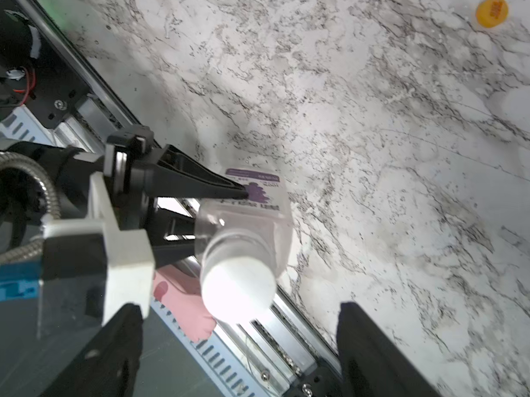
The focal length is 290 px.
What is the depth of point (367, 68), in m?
0.34
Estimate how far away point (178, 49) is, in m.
0.34
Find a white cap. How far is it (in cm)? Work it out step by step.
Position in the image: (239, 285)
Opposite edges: (200, 279), (274, 273)
Size in the image = sqrt((274 - 200)**2 + (279 - 273)**2) = 74 px
Real size ~ 3.7 cm
Depth = focal length * real size / size in the image = 290 * 3.7 / 74 = 14.5 cm
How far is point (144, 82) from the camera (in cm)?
34.9
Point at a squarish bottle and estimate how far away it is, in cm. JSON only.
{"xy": [233, 233], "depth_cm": 16.1}
